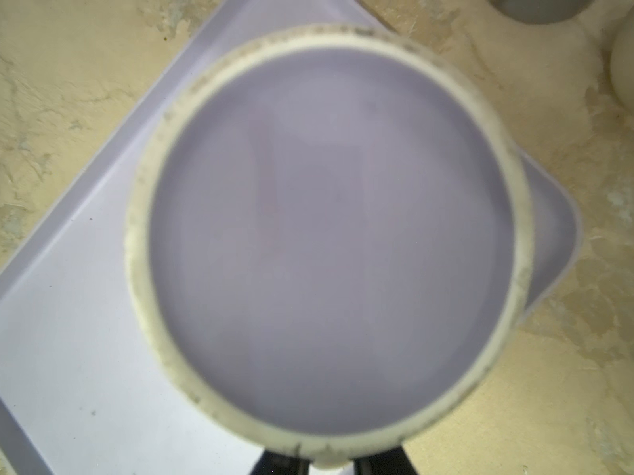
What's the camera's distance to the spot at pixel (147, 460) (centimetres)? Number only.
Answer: 19.8
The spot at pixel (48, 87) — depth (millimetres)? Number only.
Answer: 228
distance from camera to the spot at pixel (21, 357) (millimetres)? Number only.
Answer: 219
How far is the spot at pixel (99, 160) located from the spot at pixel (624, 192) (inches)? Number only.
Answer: 13.7
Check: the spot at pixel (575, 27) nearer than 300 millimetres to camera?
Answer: Yep
